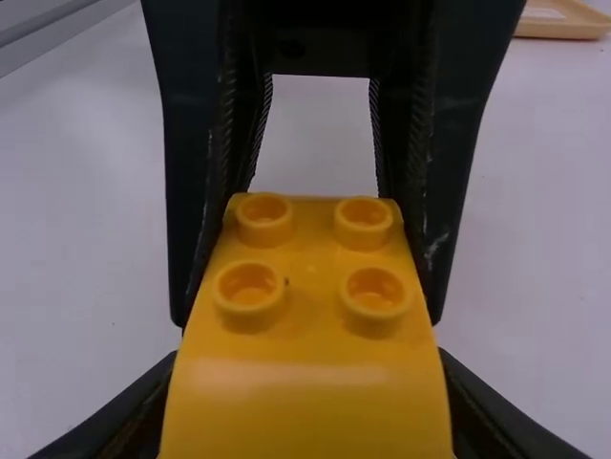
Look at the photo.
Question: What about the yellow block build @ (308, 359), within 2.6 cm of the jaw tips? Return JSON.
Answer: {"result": false}

